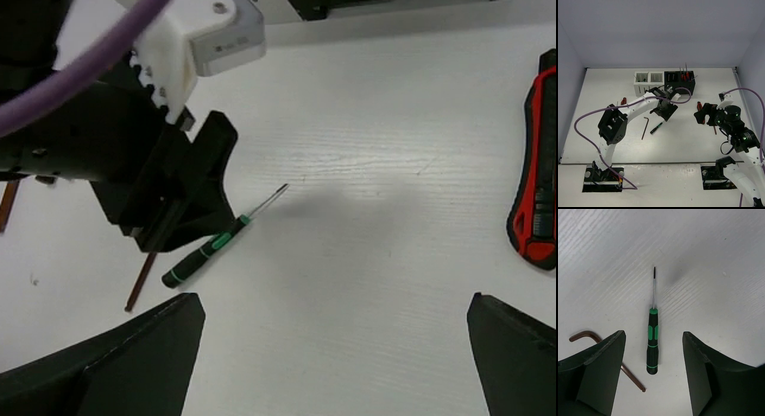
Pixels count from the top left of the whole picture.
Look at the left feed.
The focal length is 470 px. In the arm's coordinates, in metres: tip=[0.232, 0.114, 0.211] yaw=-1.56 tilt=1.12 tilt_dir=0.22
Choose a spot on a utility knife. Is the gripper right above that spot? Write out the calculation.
Utility knife: pixel (545, 157)
Going straight down, the gripper lands at: (449, 327)
Error right in the image ~ 0.075 m
Error up in the image ~ 0.113 m
Image right, in the arm's axes = (cos(yaw), sin(yaw)) = (cos(-1.56), sin(-1.56)) = (0.011, -1.000)
Image up, in the arm's axes = (-sin(yaw), cos(yaw)) = (1.000, 0.011)
Move = error right * image right + error up * image up = 0.075 * (0.011, -1.000) + 0.113 * (1.000, 0.011) = (0.114, -0.074) m
New position = tip + move = (0.232, 0.114) + (0.114, -0.074) = (0.346, 0.040) m
Distance to move = sqrt(0.114**2 + (-0.074)**2) = 0.136 m
Lined up (within 0.02 m)? 0.136 >= 0.02, so no
